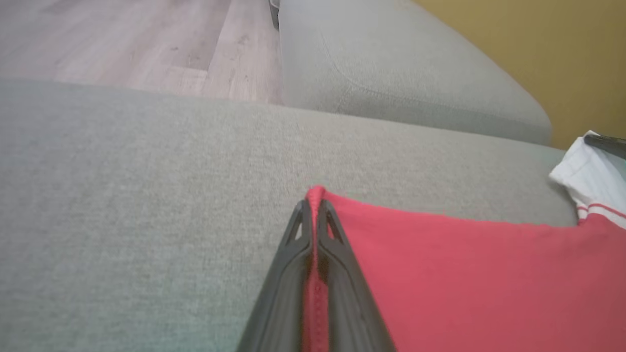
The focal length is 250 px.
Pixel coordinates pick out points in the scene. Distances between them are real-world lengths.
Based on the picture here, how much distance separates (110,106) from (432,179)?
253mm

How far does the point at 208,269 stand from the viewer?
4.36 inches

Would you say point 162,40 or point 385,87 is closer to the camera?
point 385,87

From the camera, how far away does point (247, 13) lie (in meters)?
1.46

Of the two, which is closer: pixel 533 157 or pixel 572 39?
pixel 533 157

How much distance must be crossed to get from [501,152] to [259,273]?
0.958 feet

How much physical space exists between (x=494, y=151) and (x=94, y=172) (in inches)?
13.84

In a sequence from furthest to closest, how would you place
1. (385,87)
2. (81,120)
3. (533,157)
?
1. (385,87)
2. (533,157)
3. (81,120)

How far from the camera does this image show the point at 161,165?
0.15m

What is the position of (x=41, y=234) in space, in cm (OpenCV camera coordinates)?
(-12.3, 2.6, 10.5)

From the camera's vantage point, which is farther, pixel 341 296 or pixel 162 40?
pixel 162 40

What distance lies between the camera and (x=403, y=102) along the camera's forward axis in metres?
0.42

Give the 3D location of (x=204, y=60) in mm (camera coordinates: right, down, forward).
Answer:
(-427, -457, 985)

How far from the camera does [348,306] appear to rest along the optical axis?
2.39 inches

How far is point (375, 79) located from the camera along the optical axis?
41.4 cm

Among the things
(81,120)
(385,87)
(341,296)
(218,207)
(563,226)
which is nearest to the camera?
(341,296)

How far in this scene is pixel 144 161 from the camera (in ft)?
0.49

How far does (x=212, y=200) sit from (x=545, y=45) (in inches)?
34.39

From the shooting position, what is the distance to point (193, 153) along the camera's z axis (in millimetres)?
162

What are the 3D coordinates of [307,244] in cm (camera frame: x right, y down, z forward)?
(-0.2, 2.2, 7.9)

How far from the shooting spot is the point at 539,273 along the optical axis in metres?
0.15

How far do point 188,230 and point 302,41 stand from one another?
23.26 inches

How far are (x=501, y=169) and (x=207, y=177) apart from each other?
0.27 m
